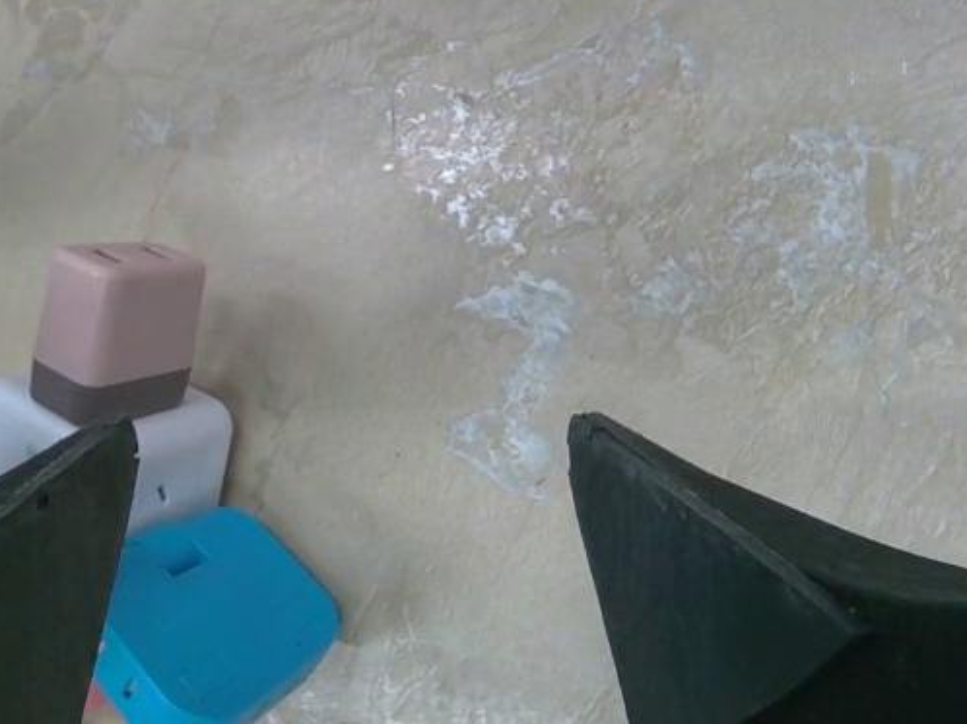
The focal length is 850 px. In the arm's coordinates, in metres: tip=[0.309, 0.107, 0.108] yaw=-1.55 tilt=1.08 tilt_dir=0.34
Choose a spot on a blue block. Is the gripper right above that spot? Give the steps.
Blue block: at (218, 635)
Going straight down, the gripper lands at: (534, 419)
Offset right in the picture ≈ -0.069 m
Offset up in the picture ≈ -0.054 m
Picture right, in the arm's axes = (cos(yaw), sin(yaw)) = (cos(-1.55), sin(-1.55)) = (0.021, -1.000)
Picture up, in the arm's axes = (-sin(yaw), cos(yaw)) = (1.000, 0.021)
Move = offset right × picture right + offset up × picture up = -0.069 × (0.021, -1.000) + (-0.054) × (1.000, 0.021) = (-0.055, 0.068) m
Target = tip + move = (0.309, 0.107) + (-0.055, 0.068) = (0.254, 0.175) m
Distance to move = √((-0.055)² + 0.068²) = 0.087 m
Lined up (within 0.02 m)? 0.087 ≥ 0.02, so no
